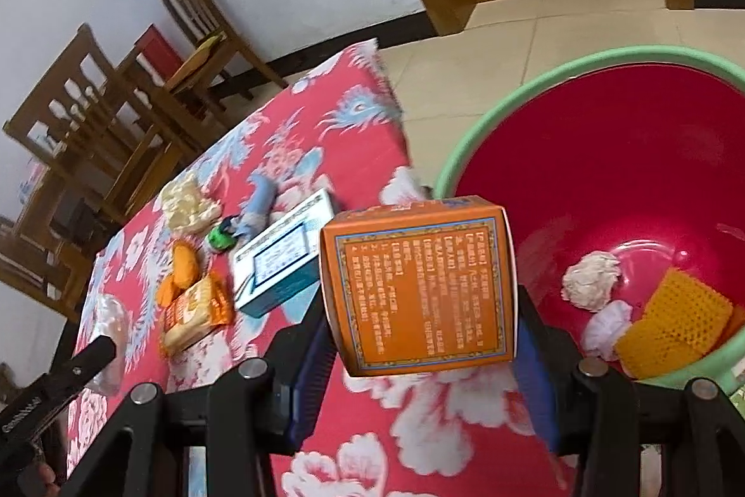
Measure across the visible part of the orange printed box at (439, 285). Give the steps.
Actual size ~ 5.0 cm
Edge pixels: (323, 296), (516, 278)
Size in the image = sqrt((516 - 323)**2 + (296 - 278)**2) = 194 px
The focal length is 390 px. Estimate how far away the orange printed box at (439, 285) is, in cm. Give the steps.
Distance from the camera = focal length * actual size / size in the image = 390 * 5.0 / 194 = 10.1 cm
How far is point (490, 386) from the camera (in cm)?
15.2
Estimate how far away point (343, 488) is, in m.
0.146
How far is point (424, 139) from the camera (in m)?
1.163
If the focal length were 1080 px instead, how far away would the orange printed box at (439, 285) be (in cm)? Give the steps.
Distance from the camera = focal length * actual size / size in the image = 1080 * 5.0 / 194 = 27.8 cm
